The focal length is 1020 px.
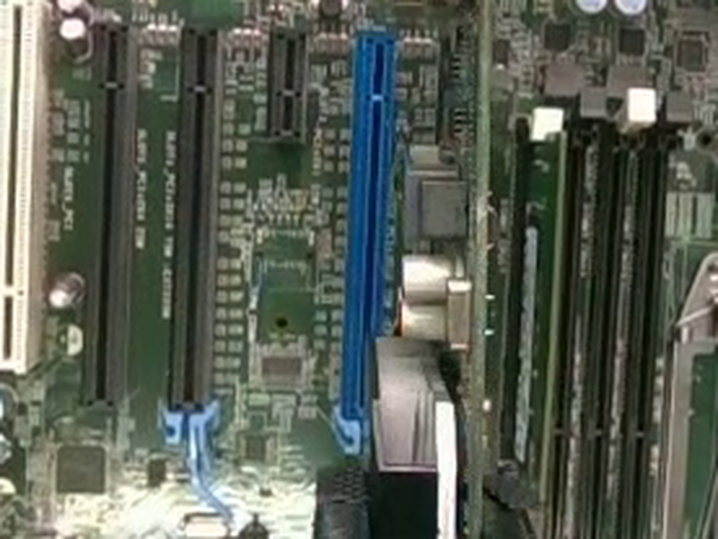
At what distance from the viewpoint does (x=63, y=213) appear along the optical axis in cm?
24.3

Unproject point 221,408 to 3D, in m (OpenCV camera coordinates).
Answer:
(-0.033, 0.033, 0.252)

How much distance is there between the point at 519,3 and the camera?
9.54 inches

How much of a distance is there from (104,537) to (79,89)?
10.8 centimetres

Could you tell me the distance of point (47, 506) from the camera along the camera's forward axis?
0.252m

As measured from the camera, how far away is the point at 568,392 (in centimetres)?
25.4

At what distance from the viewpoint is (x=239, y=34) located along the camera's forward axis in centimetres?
24.1

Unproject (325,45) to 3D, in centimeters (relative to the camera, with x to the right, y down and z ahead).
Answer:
(-0.8, -5.4, 24.2)

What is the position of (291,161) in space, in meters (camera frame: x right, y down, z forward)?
(-0.016, -0.026, 0.245)

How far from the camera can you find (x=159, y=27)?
0.240 metres

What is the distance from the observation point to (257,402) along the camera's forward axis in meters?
0.252

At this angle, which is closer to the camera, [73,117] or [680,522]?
[73,117]

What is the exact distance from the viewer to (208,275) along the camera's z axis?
0.246 m

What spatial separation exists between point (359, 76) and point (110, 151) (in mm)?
62

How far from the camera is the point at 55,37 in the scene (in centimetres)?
23.7

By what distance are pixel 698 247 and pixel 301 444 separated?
0.109m

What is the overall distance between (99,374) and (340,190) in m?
0.072

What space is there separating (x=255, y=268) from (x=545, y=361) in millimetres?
75

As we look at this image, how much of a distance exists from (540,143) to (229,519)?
0.385 ft
